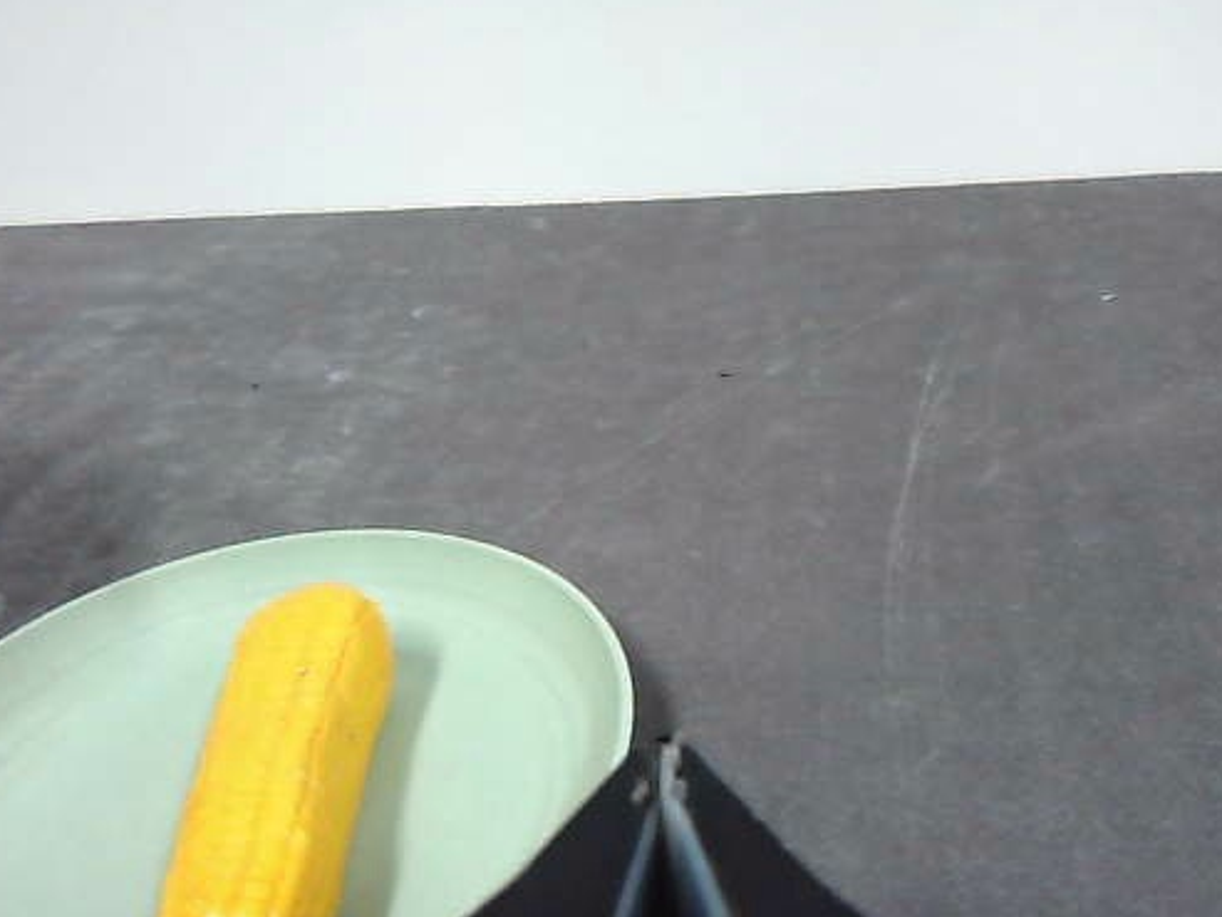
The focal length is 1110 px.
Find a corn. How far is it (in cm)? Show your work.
Location: (286, 786)
Opposite edges: (196, 770), (360, 811)
Size in pixels = sqrt((360 - 196)^2 + (811 - 770)^2) = 169 px
True size ≈ 3.9 cm
Depth = focal length * true size / size in pixels = 1110 * 3.9 / 169 = 25.6 cm
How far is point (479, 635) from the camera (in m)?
0.342
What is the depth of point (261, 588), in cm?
35.9
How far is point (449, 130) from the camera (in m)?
0.737
